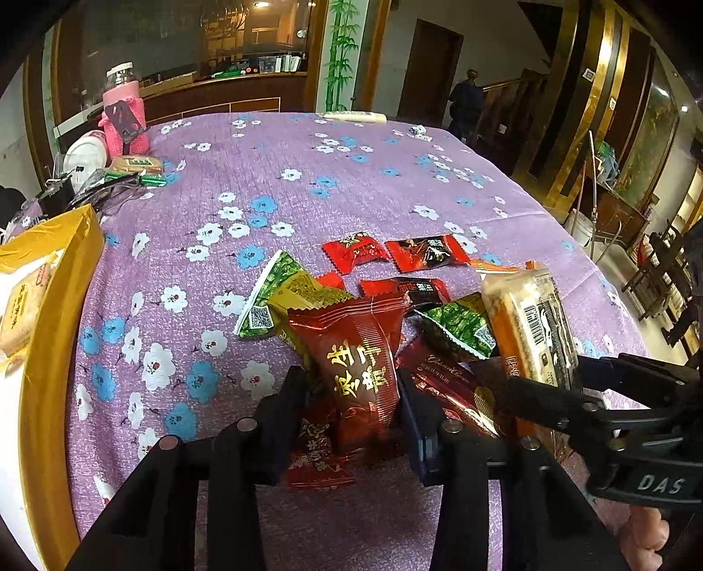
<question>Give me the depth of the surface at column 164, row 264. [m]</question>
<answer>Roughly 0.16m from the viewpoint.</answer>
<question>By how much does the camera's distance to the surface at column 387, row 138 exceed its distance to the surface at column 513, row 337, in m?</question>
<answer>Depth difference is 0.29m.</answer>
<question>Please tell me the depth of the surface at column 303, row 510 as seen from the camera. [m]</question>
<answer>0.09m, roughly.</answer>
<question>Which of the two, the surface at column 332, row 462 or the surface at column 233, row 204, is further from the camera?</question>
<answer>The surface at column 233, row 204 is the more distant one.</answer>
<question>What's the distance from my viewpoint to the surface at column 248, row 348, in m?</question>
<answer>About 0.14m.</answer>
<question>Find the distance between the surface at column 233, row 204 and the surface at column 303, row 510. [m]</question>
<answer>Around 0.24m.</answer>
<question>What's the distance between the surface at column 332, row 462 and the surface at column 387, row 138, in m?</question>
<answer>Just about 0.47m.</answer>
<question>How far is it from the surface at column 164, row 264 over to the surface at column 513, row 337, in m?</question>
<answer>Estimated: 0.22m.</answer>
